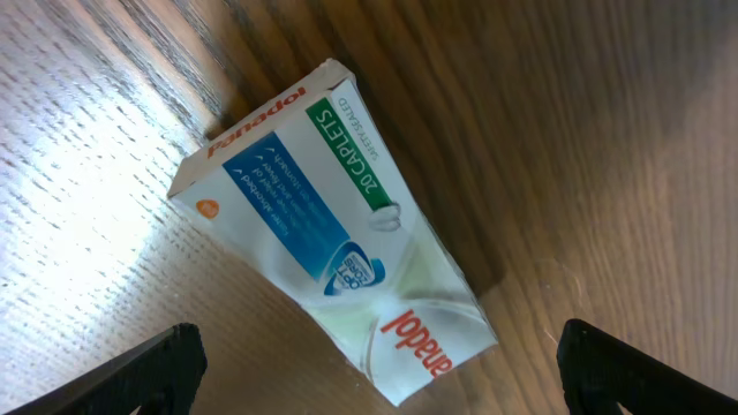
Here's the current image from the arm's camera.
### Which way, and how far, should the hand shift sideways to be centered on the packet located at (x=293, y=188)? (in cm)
left: 1.7 centimeters

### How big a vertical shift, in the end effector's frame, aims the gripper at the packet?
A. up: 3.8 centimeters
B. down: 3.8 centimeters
A.

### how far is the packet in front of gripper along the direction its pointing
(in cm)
1.0 centimeters

